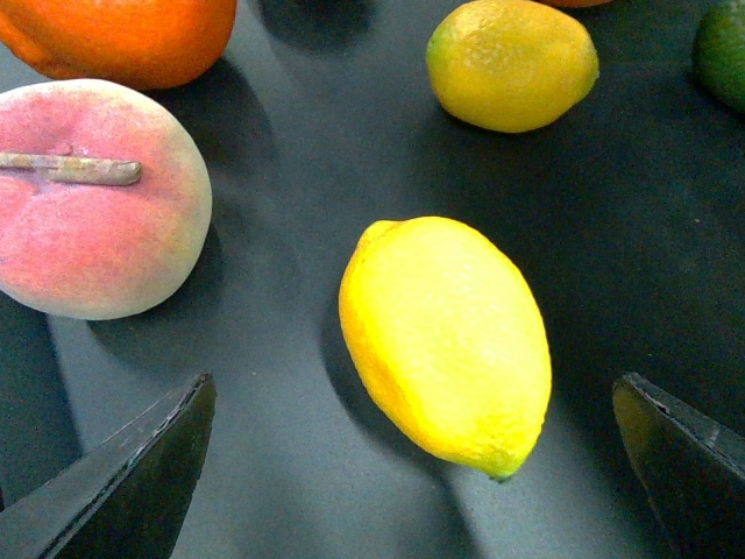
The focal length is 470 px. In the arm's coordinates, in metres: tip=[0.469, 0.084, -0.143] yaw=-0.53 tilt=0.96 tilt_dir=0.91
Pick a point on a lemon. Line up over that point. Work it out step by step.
Lemon: at (444, 331)
Going straight down, the gripper lands at: (351, 432)
Offset right in the picture ≈ 0.018 m
Offset up in the picture ≈ 0.022 m
Picture right, in the arm's axes = (cos(yaw), sin(yaw)) = (cos(-0.53), sin(-0.53)) = (0.863, -0.506)
Picture up, in the arm's axes = (-sin(yaw), cos(yaw)) = (0.506, 0.863)
Move = offset right × picture right + offset up × picture up = 0.018 × (0.863, -0.506) + 0.022 × (0.506, 0.863) = (0.027, 0.010) m
Goal = tip + move = (0.469, 0.084) + (0.027, 0.010) = (0.496, 0.094) m
Distance to move = √(0.027² + 0.010²) = 0.029 m
Already lined up (within 0.02 m)? 0.029 ≥ 0.02, so no
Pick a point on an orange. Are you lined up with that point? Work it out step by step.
Orange: at (133, 43)
Going straight down, the gripper lands at: (351, 432)
Offset right in the picture ≈ -0.096 m
Offset up in the picture ≈ 0.136 m
Picture right, in the arm's axes = (cos(yaw), sin(yaw)) = (cos(-0.53), sin(-0.53)) = (0.863, -0.506)
Picture up, in the arm's axes = (-sin(yaw), cos(yaw)) = (0.506, 0.863)
Move = offset right × picture right + offset up × picture up = -0.096 × (0.863, -0.506) + 0.136 × (0.506, 0.863) = (-0.014, 0.166) m
Goal = tip + move = (0.469, 0.084) + (-0.014, 0.166) = (0.455, 0.250) m
Distance to move = √((-0.014)² + 0.166²) = 0.167 m
Lined up (within 0.02 m)? 0.167 ≥ 0.02, so no
